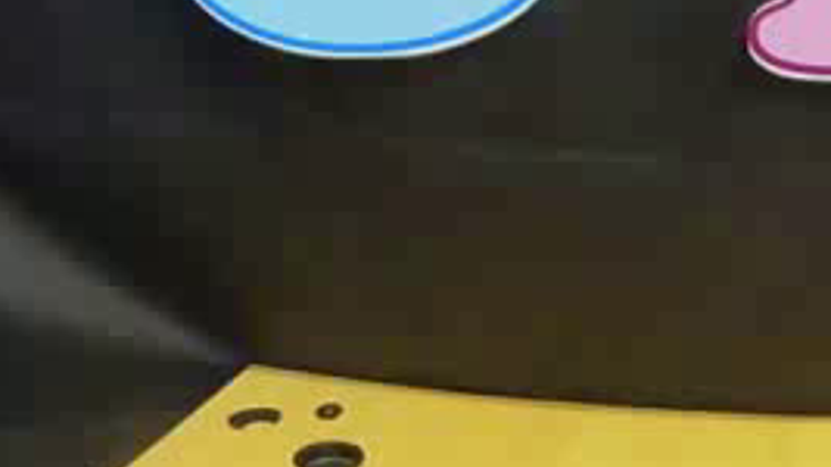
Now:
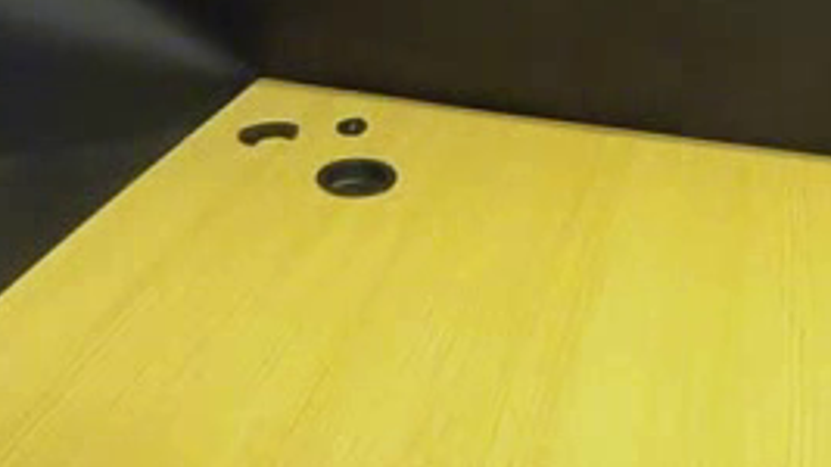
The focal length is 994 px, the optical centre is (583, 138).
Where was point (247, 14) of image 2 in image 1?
[232, 312]
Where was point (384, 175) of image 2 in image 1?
[354, 456]
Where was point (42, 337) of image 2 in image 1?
out of view
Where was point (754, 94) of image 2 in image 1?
[682, 364]
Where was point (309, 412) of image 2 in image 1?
out of view
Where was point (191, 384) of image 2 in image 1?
out of view
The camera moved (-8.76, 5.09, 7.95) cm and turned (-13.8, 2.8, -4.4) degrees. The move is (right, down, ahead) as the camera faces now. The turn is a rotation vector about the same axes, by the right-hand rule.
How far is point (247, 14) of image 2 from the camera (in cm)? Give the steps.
Match in image 1: (232, 312)
Lens distortion: too large to triangulate
Depth by eye: about 68.4 cm
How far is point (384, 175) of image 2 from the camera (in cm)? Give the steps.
Match in image 1: (354, 456)
Lens distortion: too large to triangulate
Depth by eye: about 64.9 cm
